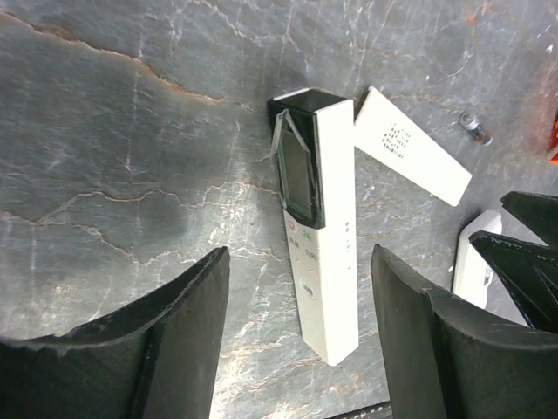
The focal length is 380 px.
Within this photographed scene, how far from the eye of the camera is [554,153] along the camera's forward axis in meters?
0.393

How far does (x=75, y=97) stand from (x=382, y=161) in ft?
0.500

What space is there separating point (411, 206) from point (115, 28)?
0.204 m

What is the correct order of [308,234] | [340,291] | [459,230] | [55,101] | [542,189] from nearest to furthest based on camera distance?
[55,101]
[308,234]
[340,291]
[459,230]
[542,189]

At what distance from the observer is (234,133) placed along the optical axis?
0.151m

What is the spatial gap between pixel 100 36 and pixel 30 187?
0.163 feet

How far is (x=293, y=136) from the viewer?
148mm

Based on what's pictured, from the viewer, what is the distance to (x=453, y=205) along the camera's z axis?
0.945 ft

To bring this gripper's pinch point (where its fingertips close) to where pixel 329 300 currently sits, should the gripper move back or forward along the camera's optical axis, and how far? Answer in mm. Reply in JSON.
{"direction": "forward", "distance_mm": 39}

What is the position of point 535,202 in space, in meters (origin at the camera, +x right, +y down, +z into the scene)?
(0.170, -0.005, 0.234)

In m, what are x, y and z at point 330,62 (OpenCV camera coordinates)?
(0.023, -0.065, 0.165)

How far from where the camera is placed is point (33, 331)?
0.445ft

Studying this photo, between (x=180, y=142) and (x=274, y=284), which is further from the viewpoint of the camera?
(x=274, y=284)

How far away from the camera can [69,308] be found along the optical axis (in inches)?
5.50

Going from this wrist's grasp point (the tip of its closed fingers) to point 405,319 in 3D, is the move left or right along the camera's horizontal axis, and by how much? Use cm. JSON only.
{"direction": "right", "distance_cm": 2.4}

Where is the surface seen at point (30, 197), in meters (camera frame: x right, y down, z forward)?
(-0.075, -0.004, 0.119)

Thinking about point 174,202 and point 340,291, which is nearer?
point 174,202

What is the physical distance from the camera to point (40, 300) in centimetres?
13.3

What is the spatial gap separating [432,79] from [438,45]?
0.018m

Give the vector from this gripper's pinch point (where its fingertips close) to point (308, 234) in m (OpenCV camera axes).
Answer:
(0.004, -0.008, 0.020)

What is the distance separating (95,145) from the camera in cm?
12.4

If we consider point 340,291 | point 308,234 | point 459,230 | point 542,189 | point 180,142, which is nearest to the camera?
point 180,142

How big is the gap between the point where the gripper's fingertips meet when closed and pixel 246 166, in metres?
0.046

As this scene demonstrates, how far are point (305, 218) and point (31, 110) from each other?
10.2 centimetres

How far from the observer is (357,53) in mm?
172

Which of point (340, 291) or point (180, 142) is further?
point (340, 291)

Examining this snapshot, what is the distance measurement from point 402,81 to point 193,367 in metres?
0.172
